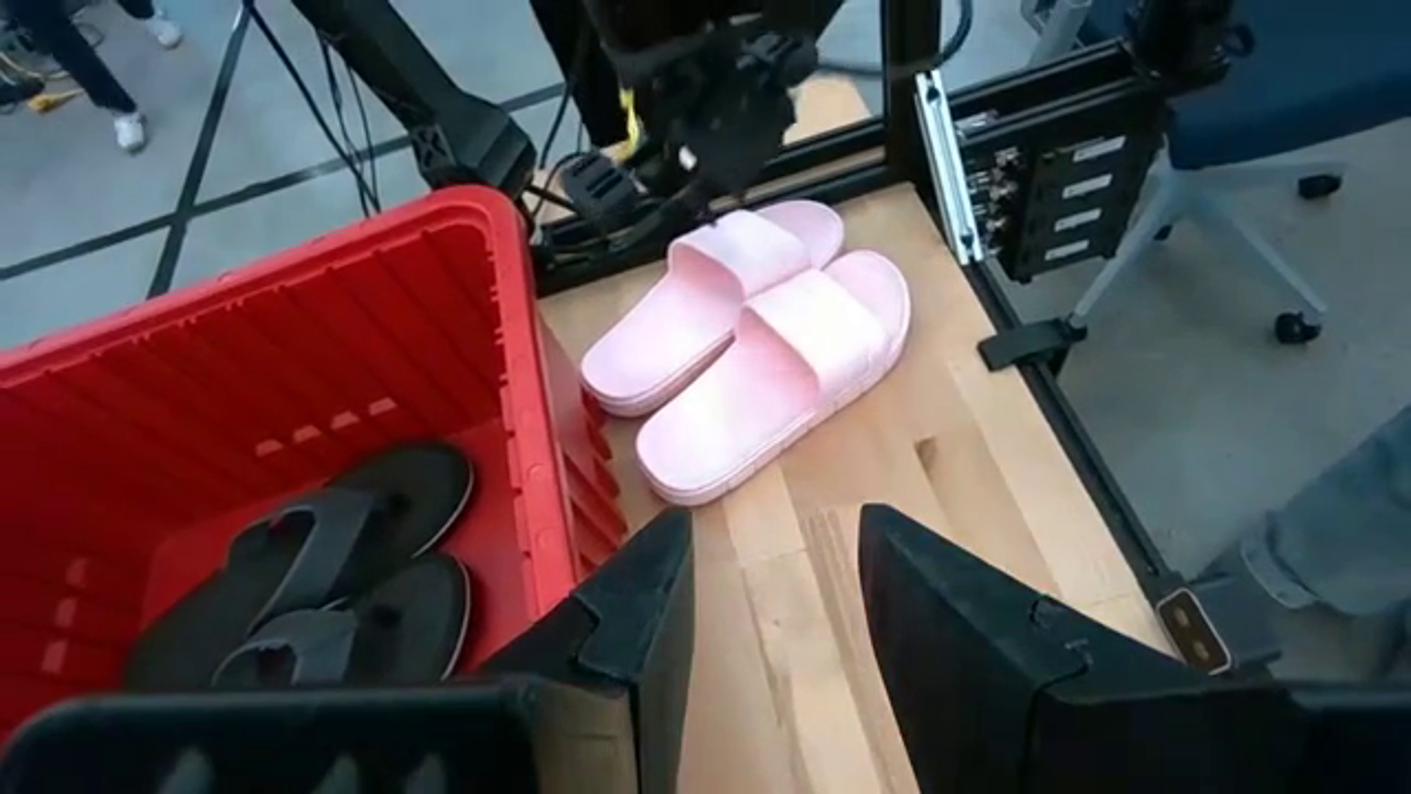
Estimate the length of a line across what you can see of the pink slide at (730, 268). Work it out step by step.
True span: about 23.7 cm
Endpoints: (591, 390), (807, 202)
Span in the image = sqrt((807 - 591)^2 + (390 - 202)^2) = 286 px
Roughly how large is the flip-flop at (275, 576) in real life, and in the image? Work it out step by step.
True span: about 28.9 cm
Endpoints: (126, 667), (466, 462)
Span in the image = sqrt((466 - 126)^2 + (667 - 462)^2) = 397 px
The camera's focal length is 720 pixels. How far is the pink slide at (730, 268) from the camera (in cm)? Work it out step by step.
Depth = focal length * true span / span in the image = 720 * 23.7 / 286 = 59.7 cm
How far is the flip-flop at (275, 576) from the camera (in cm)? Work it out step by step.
Depth = focal length * true span / span in the image = 720 * 28.9 / 397 = 52.4 cm
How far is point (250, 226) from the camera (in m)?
2.24
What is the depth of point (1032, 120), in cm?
61.9
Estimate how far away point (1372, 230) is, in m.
1.41
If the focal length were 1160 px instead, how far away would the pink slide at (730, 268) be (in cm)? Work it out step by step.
Depth = focal length * true span / span in the image = 1160 * 23.7 / 286 = 96.1 cm
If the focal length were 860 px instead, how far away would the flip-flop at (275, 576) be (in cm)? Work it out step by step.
Depth = focal length * true span / span in the image = 860 * 28.9 / 397 = 62.6 cm
